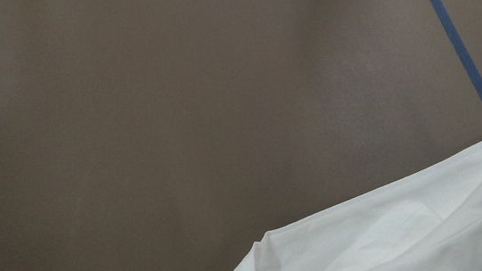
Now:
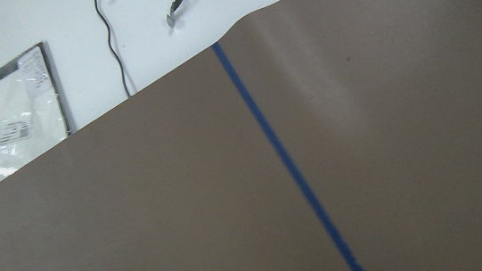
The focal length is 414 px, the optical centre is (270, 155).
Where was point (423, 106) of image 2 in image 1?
[166, 74]
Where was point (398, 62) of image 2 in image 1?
[164, 18]
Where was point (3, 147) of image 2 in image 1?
out of view
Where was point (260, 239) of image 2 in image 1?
out of view
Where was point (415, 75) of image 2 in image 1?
[175, 37]
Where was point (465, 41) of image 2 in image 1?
[246, 21]
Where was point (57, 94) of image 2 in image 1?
out of view
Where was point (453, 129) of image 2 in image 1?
[185, 110]
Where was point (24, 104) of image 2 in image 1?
out of view
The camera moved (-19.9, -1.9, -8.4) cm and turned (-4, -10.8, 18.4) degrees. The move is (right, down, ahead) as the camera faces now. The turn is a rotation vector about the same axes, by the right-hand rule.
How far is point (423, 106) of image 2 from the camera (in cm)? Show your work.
Same point in image 1: (166, 74)
Lens distortion: small
Corrected for the turn = (166, 74) rotated by (4, 10.8, -18.4) degrees = (220, 71)
Parallax in x = 220 - 423 = -203 px
Pixels from centre = 220 - 270 = -50 px
Depth = (focal length * move right - pixels from centre * move ahead) / parallax = (414 * (-19.9) - (-50) * (-8.4)) / (-203) = (-8238.6 - 420) / (-203) = -8658.6 / (-203) = 42.7 cm
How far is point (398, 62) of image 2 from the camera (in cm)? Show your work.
Same point in image 1: (164, 18)
Lens distortion: small
Corrected for the turn = (164, 18) rotated by (4, 10.8, -18.4) degrees = (200, 20)
Parallax in x = 200 - 398 = -198 px
Pixels from centre = 200 - 270 = -70 px
Depth = (focal length * move right - pixels from centre * move ahead) / parallax = (414 * (-19.9) - (-70) * (-8.4)) / (-198) = (-8238.6 - 588) / (-198) = -8826.6 / (-198) = 44.6 cm
